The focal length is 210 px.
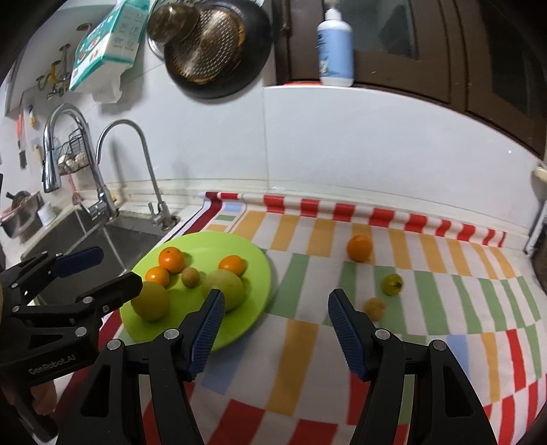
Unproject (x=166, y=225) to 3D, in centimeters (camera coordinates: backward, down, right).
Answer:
(-43.0, -2.2, -24.7)

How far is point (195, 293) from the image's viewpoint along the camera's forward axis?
260mm

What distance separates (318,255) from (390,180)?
0.197m

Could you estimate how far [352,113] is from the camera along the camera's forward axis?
291 mm

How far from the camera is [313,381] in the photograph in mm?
168

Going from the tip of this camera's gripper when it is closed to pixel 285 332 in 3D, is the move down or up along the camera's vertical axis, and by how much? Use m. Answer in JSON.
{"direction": "down", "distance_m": 0.071}

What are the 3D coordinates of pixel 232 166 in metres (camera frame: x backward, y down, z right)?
(-0.416, -0.142, -0.091)

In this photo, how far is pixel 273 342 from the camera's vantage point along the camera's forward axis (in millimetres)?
207

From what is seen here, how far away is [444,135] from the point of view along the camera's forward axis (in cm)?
25.0

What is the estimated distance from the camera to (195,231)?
39.0 centimetres

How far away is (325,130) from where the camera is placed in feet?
1.058

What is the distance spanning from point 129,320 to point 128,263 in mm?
188

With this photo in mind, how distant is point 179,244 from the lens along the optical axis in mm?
330

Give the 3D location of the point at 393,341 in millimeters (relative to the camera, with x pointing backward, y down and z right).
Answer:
(-66, 42, 46)

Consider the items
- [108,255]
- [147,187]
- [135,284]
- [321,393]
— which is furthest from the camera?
[147,187]

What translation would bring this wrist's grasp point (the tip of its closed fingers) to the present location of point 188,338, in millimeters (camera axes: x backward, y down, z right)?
(56, 5, -37)

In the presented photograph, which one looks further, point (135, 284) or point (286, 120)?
point (286, 120)

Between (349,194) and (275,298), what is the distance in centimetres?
24.2

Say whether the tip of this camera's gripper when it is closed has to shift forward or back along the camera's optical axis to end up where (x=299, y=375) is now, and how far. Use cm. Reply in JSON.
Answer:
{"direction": "forward", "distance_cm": 4.5}

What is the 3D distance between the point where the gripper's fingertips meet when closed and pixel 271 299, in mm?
134

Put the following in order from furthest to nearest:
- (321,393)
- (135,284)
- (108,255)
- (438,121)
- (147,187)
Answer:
(147,187) → (108,255) → (438,121) → (321,393) → (135,284)

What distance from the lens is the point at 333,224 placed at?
0.385 metres

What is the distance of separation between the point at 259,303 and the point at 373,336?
17.2 cm

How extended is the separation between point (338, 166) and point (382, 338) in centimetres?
33.8

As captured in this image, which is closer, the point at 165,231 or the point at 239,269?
the point at 239,269

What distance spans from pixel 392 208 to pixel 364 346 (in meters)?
0.344

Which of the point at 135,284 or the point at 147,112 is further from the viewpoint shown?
the point at 147,112
